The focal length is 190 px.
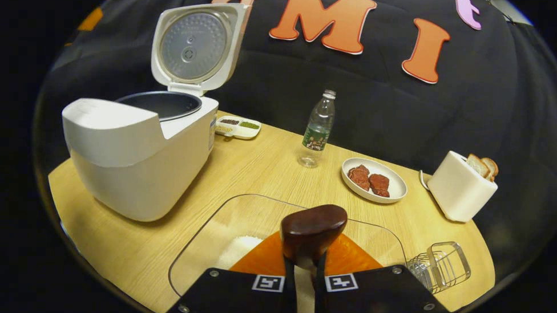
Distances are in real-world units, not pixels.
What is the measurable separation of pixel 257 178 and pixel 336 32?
1.985 ft

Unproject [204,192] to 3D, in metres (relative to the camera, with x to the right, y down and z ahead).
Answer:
(-0.145, 0.079, 0.326)

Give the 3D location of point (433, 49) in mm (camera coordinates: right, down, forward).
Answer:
(550, -439, 361)

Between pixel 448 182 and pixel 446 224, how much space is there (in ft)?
0.48

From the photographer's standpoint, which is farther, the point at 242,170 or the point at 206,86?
the point at 242,170

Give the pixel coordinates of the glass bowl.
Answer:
[204, 247]

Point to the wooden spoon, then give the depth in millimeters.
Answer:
(313,233), 78 millimeters

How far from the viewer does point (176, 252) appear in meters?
0.19

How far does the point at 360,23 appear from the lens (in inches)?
16.59

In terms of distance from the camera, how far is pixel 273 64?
2.045ft

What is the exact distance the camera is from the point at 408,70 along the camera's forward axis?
17.81 inches

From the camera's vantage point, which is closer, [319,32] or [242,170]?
[242,170]

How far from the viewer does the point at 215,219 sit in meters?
0.27

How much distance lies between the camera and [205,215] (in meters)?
0.27

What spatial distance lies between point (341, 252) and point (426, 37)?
0.78m

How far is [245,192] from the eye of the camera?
0.35m

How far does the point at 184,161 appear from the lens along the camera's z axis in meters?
0.25

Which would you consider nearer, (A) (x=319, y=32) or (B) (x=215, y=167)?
(B) (x=215, y=167)

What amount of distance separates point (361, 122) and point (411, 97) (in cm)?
22.6
